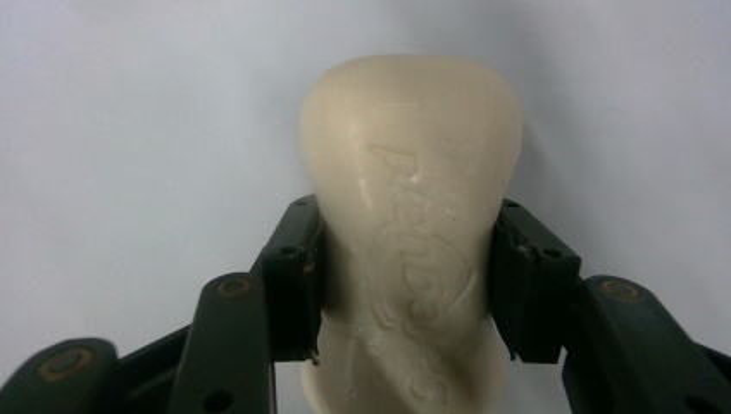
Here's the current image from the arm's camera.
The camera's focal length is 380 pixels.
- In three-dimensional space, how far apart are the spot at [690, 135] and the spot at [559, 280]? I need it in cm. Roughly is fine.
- Around 11 cm.
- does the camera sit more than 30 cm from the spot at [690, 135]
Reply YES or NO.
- NO.
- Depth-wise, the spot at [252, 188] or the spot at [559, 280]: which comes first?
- The spot at [559, 280].
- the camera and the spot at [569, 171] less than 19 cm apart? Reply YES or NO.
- YES.
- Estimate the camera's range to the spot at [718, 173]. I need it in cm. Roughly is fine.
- Around 13 cm.
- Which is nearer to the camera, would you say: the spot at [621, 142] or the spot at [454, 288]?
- The spot at [454, 288].
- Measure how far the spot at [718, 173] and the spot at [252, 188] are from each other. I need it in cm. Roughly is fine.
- Around 17 cm.
